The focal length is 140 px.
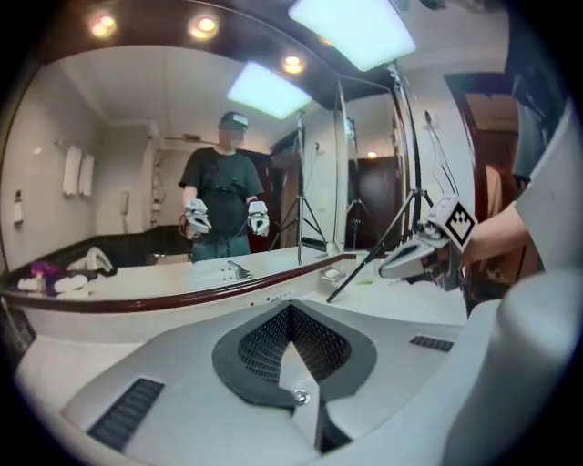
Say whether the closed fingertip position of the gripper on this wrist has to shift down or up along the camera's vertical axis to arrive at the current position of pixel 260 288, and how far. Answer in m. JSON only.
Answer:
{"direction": "down", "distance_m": 0.108}

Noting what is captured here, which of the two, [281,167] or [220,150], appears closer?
[220,150]

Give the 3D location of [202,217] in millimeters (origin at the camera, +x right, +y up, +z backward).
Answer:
(-330, 50, -471)

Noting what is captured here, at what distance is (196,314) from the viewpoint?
0.882 ft

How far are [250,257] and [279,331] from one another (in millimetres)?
885

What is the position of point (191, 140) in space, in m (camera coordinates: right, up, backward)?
(-1.365, 1.266, -1.471)

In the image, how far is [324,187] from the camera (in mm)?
1031

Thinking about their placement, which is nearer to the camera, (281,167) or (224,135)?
(224,135)

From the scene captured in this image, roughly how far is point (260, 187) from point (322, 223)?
1.777ft

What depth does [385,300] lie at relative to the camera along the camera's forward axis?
17.47 inches

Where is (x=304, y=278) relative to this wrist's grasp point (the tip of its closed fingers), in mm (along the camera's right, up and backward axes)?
(47, -117, -371)

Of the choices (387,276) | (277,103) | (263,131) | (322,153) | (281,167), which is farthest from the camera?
(281,167)

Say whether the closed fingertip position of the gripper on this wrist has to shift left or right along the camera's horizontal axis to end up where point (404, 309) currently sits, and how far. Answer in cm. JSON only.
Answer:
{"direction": "right", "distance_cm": 41.2}

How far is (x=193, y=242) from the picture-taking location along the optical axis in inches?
29.22

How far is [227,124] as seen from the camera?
0.649m

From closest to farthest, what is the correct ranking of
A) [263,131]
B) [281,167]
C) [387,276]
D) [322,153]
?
[387,276]
[322,153]
[263,131]
[281,167]

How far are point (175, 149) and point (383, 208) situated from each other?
2.581 meters

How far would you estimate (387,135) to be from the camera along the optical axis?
693 millimetres

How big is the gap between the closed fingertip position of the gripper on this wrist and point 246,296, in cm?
29.8

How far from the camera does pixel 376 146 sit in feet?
2.453

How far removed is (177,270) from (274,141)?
5.950 ft

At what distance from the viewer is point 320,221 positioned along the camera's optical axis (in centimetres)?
106.2

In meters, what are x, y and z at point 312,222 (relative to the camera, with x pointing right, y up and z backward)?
(0.161, 0.059, -0.936)

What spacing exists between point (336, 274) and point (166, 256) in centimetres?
229.4

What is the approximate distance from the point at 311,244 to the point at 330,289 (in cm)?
62.4

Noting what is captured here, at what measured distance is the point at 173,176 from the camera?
1.544m

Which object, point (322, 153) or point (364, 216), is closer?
point (364, 216)
